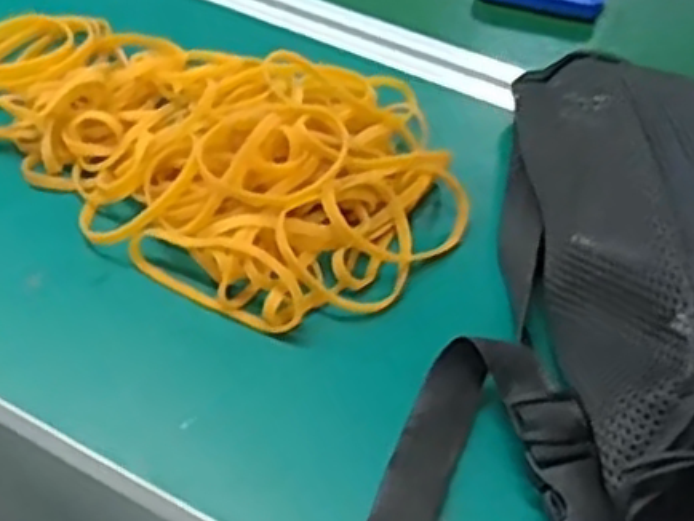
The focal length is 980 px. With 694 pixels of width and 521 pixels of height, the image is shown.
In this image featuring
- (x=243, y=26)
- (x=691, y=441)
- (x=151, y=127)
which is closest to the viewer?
(x=691, y=441)

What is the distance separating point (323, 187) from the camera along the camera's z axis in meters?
0.444

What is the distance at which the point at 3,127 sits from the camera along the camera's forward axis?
0.492 metres

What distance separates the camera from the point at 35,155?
1.597 ft

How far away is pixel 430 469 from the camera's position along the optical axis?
0.382m

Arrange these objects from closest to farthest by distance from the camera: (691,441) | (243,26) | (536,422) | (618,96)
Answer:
1. (691,441)
2. (536,422)
3. (618,96)
4. (243,26)

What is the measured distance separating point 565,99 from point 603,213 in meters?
0.077

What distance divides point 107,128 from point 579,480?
0.277 meters

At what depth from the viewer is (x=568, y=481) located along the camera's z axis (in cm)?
36.7

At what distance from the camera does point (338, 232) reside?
1.455 feet

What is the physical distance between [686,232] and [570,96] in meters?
0.114

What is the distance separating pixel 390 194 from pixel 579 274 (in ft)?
0.333

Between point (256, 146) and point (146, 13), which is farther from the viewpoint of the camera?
point (146, 13)

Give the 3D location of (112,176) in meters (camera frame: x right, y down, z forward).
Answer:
(-0.114, -0.041, 0.471)

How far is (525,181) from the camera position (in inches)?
18.46

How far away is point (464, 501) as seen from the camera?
1.297ft

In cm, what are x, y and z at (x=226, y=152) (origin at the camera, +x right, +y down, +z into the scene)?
(-5.7, -5.1, 46.3)

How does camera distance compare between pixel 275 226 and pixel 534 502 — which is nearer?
pixel 534 502

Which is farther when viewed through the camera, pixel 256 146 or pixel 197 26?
pixel 197 26

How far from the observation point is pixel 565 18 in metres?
0.621

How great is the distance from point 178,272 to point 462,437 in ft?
0.505

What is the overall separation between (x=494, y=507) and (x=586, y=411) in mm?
52

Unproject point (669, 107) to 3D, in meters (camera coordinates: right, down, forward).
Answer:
(0.140, -0.066, 0.430)
